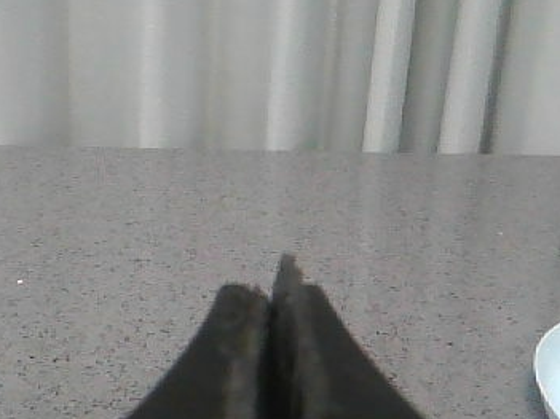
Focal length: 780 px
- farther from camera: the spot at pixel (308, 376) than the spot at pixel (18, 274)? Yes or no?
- no
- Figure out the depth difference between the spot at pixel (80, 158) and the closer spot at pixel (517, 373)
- 29.5 cm
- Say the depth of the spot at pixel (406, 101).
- 83.5 cm
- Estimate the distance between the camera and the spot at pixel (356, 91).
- 82.3 cm
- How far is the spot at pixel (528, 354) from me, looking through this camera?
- 49.2 cm
